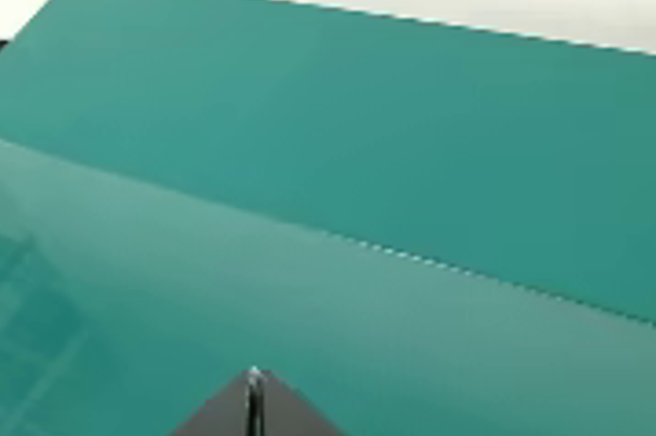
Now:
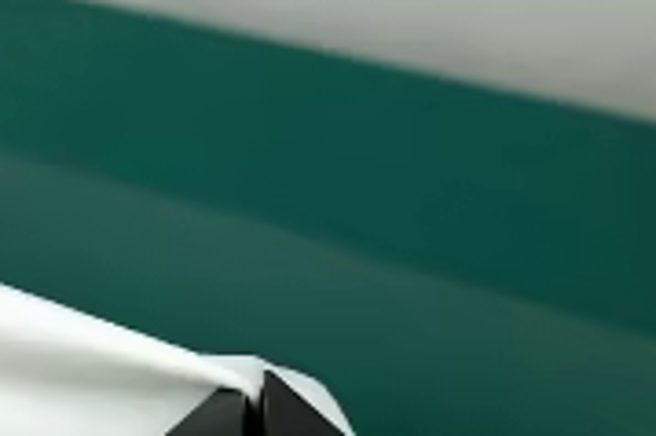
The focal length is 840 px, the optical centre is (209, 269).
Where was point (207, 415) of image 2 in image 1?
on the gripper
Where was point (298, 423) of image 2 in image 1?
on the gripper
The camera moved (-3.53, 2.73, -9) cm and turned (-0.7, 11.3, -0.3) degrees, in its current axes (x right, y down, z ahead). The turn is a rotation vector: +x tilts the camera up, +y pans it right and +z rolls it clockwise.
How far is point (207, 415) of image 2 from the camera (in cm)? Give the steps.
In image 1: it moves with the camera, so can't triangulate
Depth by eye ≈ 14.1 cm
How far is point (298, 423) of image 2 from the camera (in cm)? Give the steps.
In image 1: it moves with the camera, so can't triangulate
Depth by eye ≈ 13.8 cm
